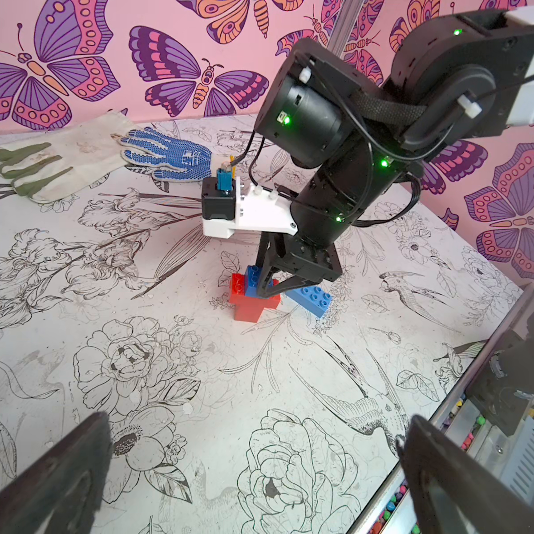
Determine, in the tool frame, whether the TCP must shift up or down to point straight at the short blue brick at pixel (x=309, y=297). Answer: down
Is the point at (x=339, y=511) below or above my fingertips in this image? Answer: below
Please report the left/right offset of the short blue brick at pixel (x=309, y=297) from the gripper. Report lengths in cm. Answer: right by 7.0 cm
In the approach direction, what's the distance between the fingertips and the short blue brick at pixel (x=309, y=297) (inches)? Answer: 12.2 in
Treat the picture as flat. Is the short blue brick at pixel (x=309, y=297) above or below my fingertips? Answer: above
